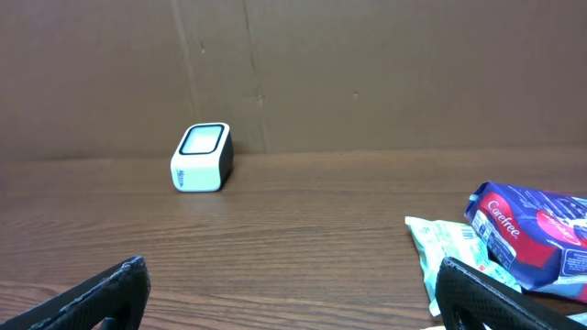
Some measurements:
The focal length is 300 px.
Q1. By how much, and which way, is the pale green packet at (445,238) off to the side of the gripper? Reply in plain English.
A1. From here, 168 millimetres to the right.

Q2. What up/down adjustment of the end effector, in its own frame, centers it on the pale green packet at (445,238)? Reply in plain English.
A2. Go 138 millimetres down.

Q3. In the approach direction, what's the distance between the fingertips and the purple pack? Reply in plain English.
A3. Something like 147 millimetres.

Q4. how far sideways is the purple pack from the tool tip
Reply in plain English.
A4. For the purple pack: 211 millimetres to the right.

